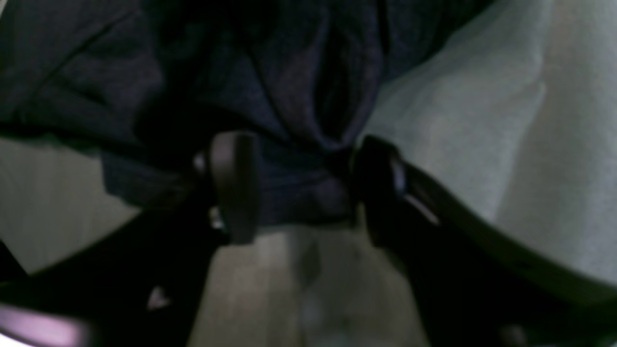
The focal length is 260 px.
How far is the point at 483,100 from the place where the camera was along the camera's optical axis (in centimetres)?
10.6

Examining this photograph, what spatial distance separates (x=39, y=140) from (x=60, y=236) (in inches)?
3.75

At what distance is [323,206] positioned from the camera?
0.377ft

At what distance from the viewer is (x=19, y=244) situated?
0.240 m

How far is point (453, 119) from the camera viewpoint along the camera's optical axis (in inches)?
4.33

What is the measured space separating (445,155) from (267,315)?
11.6 centimetres

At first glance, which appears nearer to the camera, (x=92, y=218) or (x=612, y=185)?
(x=612, y=185)

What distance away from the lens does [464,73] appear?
111 millimetres

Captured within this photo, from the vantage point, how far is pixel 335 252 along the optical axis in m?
0.127

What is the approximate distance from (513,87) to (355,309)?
4.45 inches

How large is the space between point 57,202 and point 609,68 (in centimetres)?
34.6

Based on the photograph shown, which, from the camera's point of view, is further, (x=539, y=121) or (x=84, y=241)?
(x=84, y=241)

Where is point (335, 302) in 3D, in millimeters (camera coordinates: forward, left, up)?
(124, -12, -60)

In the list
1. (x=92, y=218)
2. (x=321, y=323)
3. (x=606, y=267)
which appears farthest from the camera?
(x=92, y=218)

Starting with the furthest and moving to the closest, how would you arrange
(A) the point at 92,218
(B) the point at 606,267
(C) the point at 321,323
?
(A) the point at 92,218
(C) the point at 321,323
(B) the point at 606,267

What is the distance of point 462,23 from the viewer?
4.41 inches

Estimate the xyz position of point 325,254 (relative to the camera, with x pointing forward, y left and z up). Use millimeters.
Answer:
(129, -8, -39)

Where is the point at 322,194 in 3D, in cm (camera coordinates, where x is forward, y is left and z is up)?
(11.5, -0.6, -0.9)

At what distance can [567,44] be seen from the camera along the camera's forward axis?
0.313ft

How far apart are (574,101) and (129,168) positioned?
21.8 centimetres

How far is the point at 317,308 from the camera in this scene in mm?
127

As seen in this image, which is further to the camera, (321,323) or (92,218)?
(92,218)
